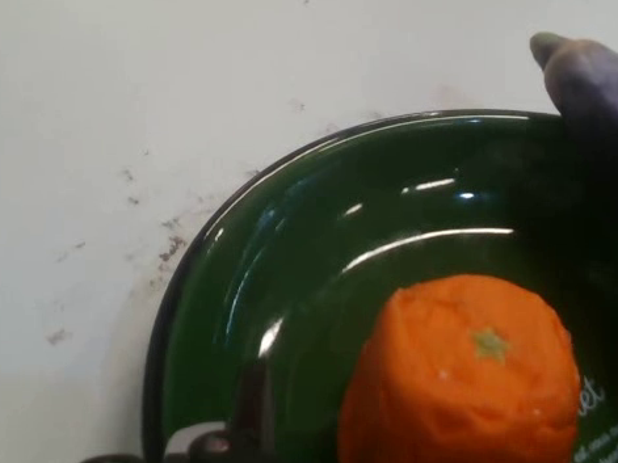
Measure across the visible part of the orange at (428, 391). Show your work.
Actual size ≈ 5.9 cm
Endpoints: (343, 401), (579, 375)
Size in the image = √((579 - 343)² + (401 - 375)²) = 237 px
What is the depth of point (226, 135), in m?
0.315
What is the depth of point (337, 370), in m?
0.235
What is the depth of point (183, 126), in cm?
31.7
